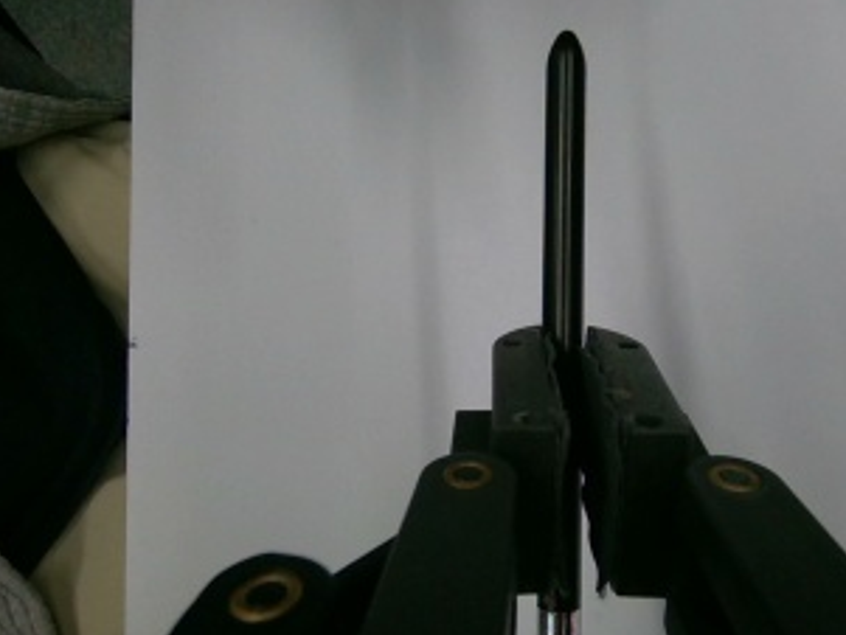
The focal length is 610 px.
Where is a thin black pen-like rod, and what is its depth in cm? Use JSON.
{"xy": [566, 60], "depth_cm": 9.0}
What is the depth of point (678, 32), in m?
0.23
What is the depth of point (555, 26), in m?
0.23
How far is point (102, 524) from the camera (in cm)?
29.2
